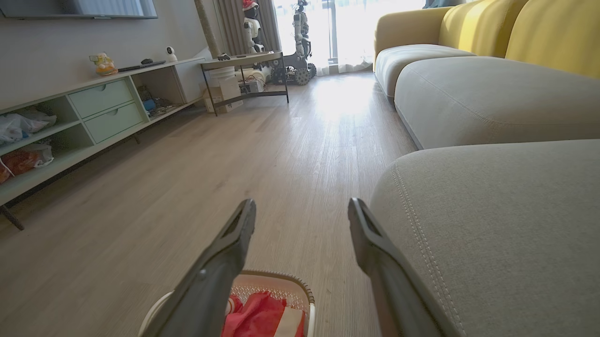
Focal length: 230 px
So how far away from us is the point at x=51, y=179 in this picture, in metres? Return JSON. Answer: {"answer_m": 1.492}
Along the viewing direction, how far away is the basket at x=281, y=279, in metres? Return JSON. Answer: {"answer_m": 0.462}
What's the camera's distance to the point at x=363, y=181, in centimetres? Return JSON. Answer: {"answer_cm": 99.7}
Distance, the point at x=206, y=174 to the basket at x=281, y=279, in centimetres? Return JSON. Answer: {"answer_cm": 93.3}
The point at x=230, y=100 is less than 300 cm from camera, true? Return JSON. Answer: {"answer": true}
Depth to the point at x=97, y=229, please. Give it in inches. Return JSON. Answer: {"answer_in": 37.8}
